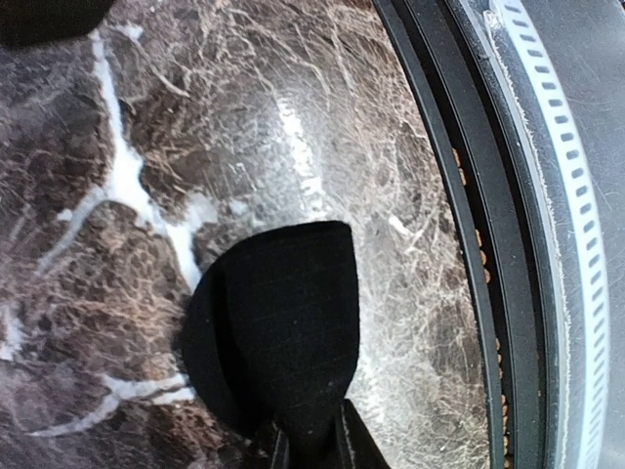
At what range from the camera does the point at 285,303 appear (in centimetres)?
7.6

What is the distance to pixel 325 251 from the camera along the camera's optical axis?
0.261 ft

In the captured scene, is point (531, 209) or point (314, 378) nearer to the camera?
point (314, 378)

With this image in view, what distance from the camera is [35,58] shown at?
8.5 cm

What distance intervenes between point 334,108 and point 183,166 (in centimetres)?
5.6

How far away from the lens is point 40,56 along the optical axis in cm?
8.6

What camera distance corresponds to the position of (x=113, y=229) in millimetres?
93

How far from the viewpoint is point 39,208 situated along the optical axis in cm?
8.6

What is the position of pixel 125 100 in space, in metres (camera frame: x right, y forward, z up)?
(-0.060, 0.095, 0.045)

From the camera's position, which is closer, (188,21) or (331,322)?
(331,322)

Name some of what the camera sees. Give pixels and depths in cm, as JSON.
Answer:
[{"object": "black sock", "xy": [278, 323], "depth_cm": 7.6}]

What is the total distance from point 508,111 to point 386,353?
0.129 m

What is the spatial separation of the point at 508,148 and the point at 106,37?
0.178 m

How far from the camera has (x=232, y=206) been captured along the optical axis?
4.06 inches

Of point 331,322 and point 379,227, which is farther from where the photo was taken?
point 379,227

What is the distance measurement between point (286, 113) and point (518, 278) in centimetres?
12.4

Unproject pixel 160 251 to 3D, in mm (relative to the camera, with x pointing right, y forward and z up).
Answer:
(-44, 96, -5)

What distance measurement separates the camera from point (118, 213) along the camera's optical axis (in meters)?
0.093
